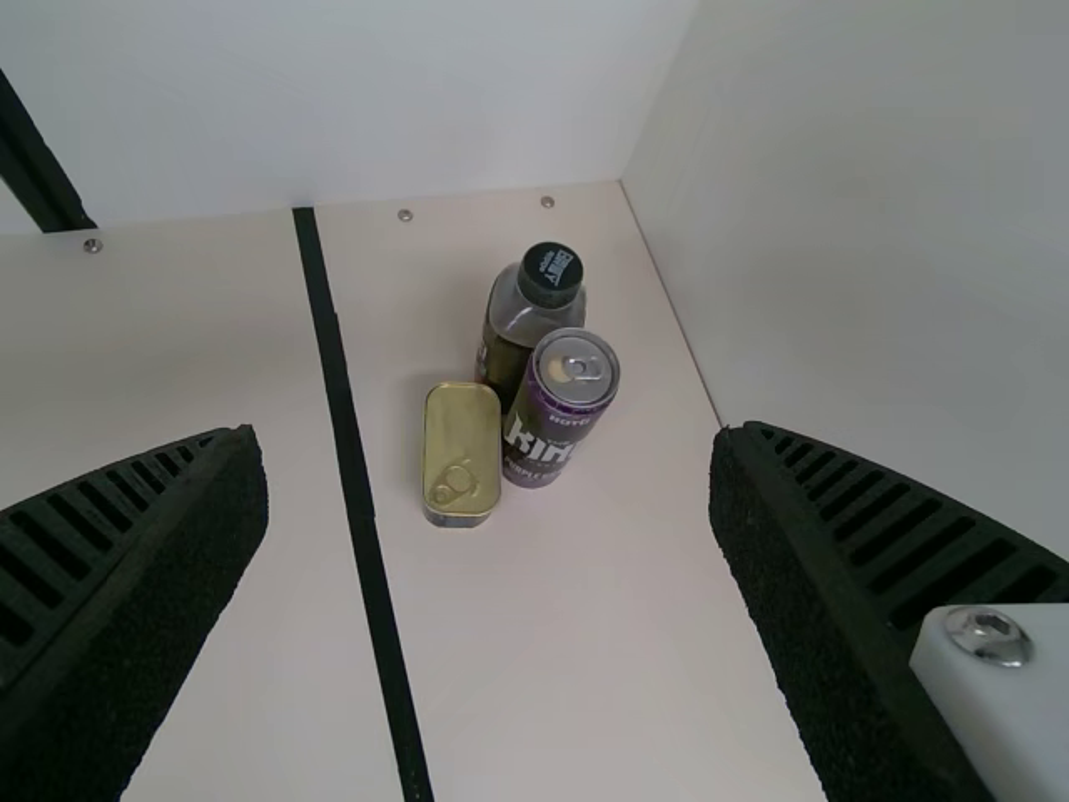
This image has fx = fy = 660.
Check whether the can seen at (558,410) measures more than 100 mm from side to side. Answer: No
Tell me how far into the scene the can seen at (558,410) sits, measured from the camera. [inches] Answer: Around 15.5 in.
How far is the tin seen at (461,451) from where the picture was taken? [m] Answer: Somewhere near 0.471 m.
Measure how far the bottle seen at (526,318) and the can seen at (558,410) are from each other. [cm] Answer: They're about 7.1 cm apart.
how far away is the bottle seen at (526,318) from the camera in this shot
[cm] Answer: Depth: 42.7 cm.
